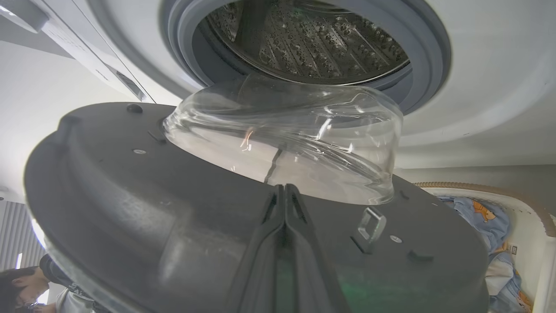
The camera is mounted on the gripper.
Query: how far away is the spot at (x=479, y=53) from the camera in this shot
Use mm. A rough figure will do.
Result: The camera is 145 mm from the spot at (x=479, y=53).
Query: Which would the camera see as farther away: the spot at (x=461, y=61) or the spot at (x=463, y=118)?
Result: The spot at (x=463, y=118) is farther.
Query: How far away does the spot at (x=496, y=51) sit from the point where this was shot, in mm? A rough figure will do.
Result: About 138 mm.
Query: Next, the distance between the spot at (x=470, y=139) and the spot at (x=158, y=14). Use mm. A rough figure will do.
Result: Around 400 mm, point to point.
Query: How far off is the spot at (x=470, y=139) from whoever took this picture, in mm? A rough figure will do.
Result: About 293 mm.
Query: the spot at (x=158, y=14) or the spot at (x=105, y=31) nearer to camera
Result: It looks like the spot at (x=158, y=14) is nearer.
